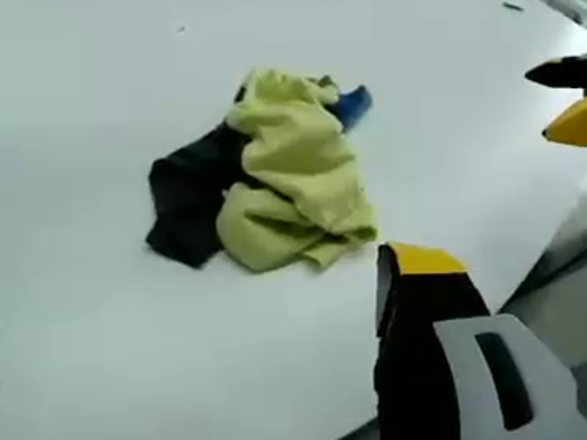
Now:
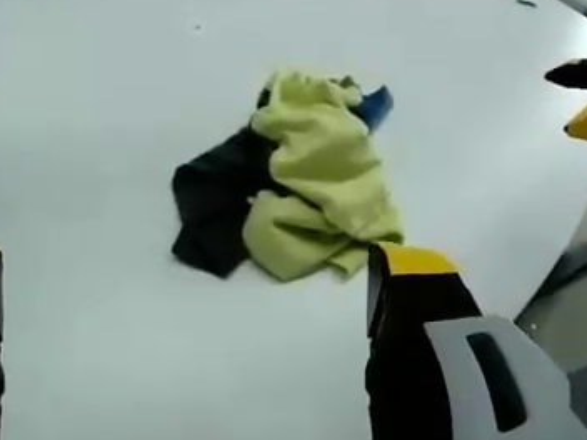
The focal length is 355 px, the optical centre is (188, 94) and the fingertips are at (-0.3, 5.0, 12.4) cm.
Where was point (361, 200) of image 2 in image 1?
[332, 194]
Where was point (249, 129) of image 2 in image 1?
[224, 124]
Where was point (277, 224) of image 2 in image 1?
[250, 216]
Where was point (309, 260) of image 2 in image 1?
[281, 253]
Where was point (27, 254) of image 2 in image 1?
[13, 249]
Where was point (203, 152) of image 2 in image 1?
[179, 147]
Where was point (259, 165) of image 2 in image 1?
[233, 159]
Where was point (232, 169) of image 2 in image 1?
[209, 164]
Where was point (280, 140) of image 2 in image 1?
[253, 135]
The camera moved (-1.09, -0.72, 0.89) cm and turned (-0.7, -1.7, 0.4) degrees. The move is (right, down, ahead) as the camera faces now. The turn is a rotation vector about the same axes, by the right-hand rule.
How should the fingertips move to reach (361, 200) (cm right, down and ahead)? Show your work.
Same point in image 1: (332, 194)
Lens distortion: too large to triangulate
Depth by eye ≈ 23.2 cm
Right of the camera ≈ 12.7 cm
Down from the camera ≈ 7.9 cm
Offset = (right, down, depth) − fingertips = (12.7, 7.9, 23.2) − (-0.3, 5.0, 12.4) = (13.0, 2.9, 10.8) cm
Between the fingers? no
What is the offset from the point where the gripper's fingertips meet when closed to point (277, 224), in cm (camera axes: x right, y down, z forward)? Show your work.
Same point in image 1: (250, 216)
Lens distortion: too large to triangulate
Depth by eye ≈ 23.7 cm
Right of the camera ≈ 6.4 cm
Down from the camera ≈ 9.3 cm
Offset = (right, down, depth) − fingertips = (6.4, 9.3, 23.7) − (-0.3, 5.0, 12.4) = (6.7, 4.3, 11.3) cm
Between the fingers? no
